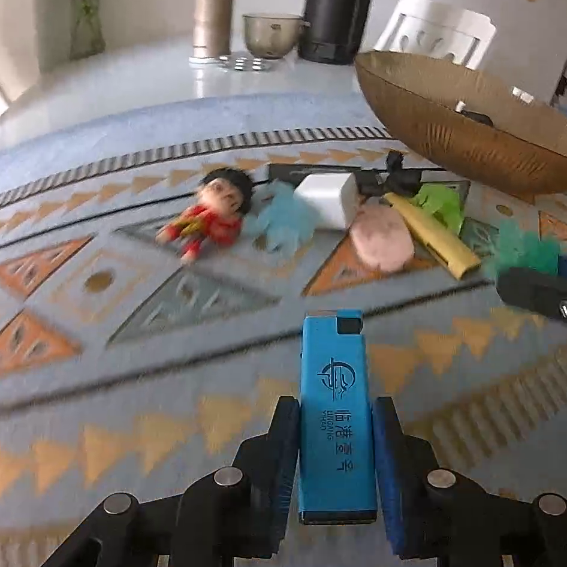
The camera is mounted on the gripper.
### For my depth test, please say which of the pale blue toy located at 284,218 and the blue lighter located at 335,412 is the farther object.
pale blue toy

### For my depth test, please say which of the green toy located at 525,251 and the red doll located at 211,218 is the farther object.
red doll

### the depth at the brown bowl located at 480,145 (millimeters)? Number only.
219

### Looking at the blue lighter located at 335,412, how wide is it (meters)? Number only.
0.022

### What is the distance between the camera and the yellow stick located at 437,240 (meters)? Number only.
0.212

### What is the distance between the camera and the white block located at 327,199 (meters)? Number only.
0.194

